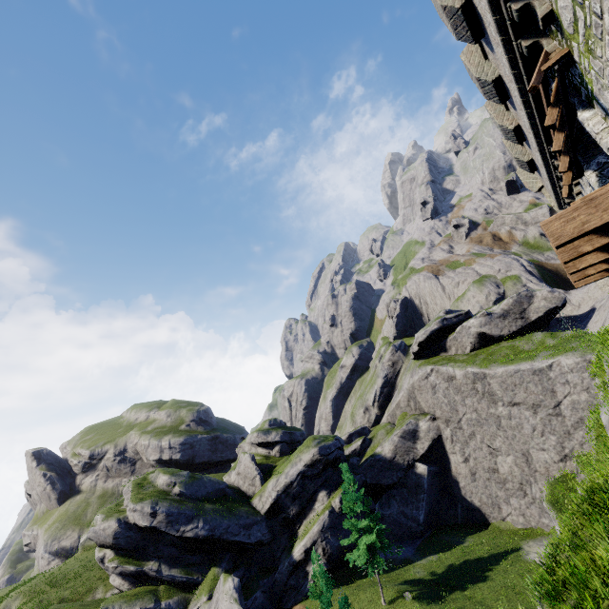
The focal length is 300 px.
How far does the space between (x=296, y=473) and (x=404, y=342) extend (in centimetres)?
3757

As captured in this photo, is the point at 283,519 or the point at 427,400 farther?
the point at 427,400

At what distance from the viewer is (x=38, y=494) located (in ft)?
183

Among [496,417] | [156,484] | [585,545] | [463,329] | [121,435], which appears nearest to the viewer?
[585,545]

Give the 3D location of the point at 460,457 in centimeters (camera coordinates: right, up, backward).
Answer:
(1876, -1842, -3672)

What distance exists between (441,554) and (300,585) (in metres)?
14.3

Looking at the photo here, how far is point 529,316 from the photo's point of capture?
3888cm

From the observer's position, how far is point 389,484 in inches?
1469

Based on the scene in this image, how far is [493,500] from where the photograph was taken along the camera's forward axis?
3334cm

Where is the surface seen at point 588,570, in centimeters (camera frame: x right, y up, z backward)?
(948, -888, -1016)

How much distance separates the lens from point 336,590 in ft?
95.2

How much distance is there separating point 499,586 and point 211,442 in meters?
47.7

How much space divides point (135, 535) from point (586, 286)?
2566 inches

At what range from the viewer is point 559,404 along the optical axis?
88.7 feet

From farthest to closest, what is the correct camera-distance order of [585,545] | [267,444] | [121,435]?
[121,435] > [267,444] > [585,545]

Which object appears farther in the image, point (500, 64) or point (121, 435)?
point (121, 435)

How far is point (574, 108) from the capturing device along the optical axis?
784 centimetres

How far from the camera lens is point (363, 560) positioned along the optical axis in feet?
79.7

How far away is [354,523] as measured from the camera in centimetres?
2627

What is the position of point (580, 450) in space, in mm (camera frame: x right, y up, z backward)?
(23561, -12449, -25953)

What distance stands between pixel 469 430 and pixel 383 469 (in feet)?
37.2

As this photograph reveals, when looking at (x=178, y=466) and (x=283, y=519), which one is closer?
(x=283, y=519)

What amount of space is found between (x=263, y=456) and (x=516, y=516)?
30.0 meters
